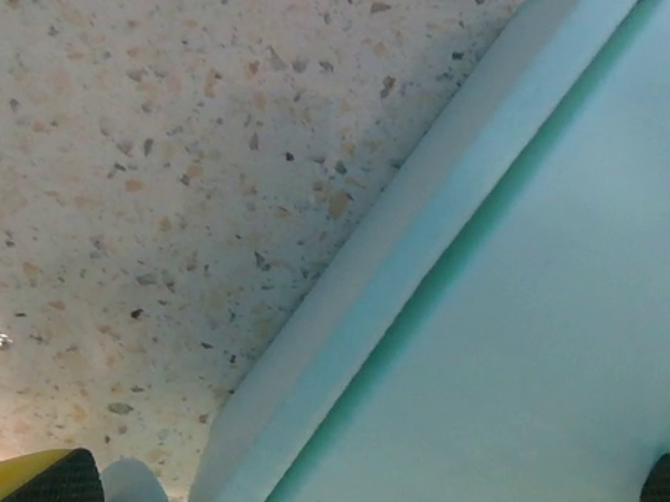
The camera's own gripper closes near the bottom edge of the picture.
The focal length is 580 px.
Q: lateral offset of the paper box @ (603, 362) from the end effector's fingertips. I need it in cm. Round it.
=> right by 3 centimetres
